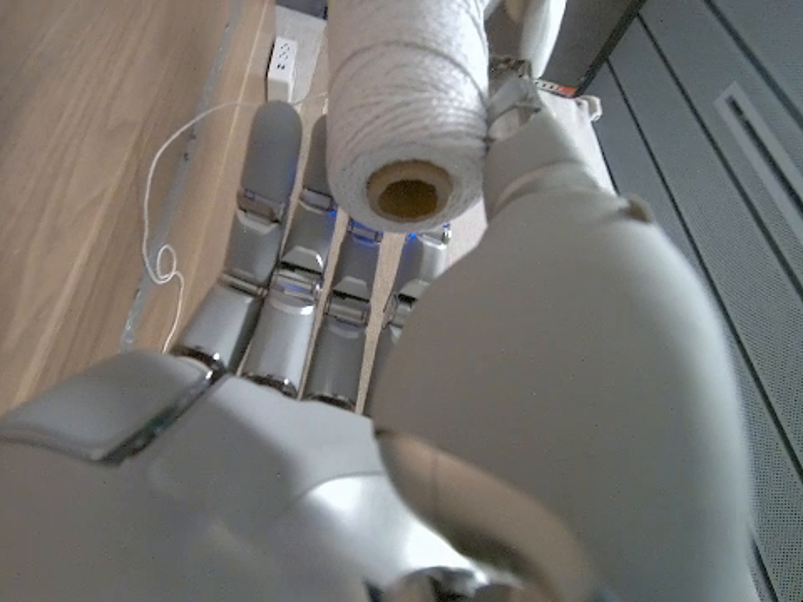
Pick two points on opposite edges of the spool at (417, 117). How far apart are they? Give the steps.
True size ≈ 4.3 cm
Opposite edges: (327, 117), (487, 117)
Size in pixels = 487 - 327 = 160 px
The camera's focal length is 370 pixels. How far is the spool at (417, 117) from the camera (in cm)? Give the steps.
Depth = focal length * true size / size in pixels = 370 * 4.3 / 160 = 9.9 cm
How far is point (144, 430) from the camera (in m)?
0.06
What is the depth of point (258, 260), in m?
0.11
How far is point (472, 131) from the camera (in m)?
0.09
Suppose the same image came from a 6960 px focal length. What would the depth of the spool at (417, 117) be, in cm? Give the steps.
Depth = focal length * true size / size in pixels = 6960 * 4.3 / 160 = 187.1 cm
